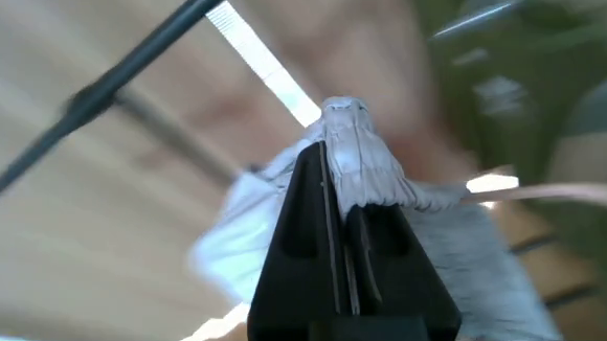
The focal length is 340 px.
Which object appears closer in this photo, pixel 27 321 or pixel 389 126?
pixel 389 126

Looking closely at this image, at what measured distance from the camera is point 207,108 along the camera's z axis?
74.9 centimetres

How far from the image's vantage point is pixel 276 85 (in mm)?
711

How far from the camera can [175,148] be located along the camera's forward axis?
2.666 feet

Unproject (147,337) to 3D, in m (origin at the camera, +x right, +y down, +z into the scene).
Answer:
(-0.657, 0.700, 1.414)

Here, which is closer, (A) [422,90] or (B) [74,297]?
(A) [422,90]

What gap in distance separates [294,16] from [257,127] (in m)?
0.286

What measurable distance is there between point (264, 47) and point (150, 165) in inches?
16.24

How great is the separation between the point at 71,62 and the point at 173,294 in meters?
0.905

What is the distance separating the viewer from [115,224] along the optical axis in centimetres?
94.8

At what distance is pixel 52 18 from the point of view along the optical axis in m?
0.569

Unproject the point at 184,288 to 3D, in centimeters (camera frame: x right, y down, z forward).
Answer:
(-43.6, 43.1, 123.9)

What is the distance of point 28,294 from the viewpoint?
1.053m

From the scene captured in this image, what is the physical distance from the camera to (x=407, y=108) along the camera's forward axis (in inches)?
33.47

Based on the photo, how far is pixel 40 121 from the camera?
0.712m

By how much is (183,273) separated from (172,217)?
0.302 meters

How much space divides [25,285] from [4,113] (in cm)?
61.5

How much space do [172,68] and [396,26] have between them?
0.463 m

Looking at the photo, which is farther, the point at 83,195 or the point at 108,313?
the point at 108,313

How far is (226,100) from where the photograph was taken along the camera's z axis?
769 millimetres

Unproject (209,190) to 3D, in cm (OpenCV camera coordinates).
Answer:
(-25.8, 5.6, 93.1)
